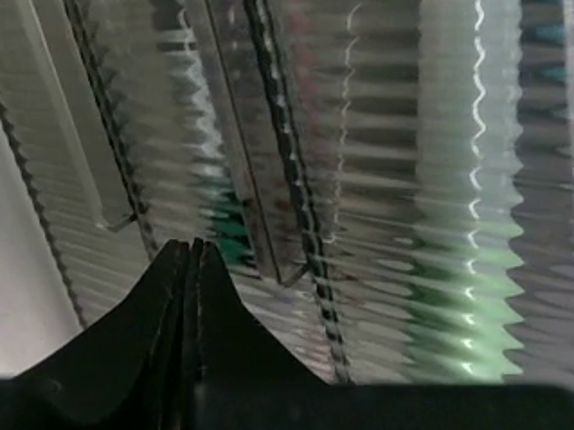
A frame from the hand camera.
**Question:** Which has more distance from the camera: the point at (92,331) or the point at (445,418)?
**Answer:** point at (92,331)

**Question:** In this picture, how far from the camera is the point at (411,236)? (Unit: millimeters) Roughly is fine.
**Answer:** 117

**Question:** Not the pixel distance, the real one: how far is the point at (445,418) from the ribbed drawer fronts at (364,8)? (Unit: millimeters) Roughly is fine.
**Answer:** 76

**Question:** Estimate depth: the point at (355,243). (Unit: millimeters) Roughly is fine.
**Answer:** 125

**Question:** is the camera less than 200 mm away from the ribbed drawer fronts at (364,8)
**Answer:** Yes

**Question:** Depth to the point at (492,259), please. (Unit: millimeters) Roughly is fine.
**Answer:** 112

